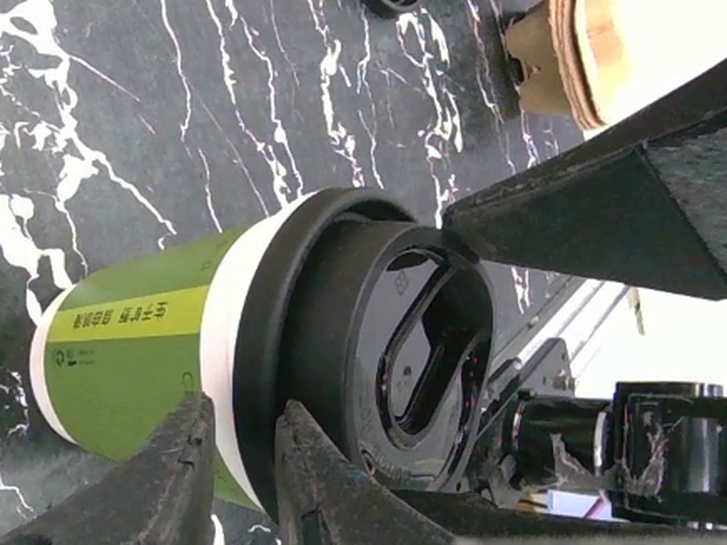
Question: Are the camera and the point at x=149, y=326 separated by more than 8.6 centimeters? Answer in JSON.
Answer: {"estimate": true}

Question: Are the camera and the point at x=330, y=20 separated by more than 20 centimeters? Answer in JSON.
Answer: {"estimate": true}

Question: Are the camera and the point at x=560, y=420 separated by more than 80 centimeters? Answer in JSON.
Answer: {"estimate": false}

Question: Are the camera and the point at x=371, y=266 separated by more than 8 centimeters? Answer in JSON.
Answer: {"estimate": true}

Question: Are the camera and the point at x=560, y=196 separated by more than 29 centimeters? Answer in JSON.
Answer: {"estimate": false}

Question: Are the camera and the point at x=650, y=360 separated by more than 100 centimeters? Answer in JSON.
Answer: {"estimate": false}

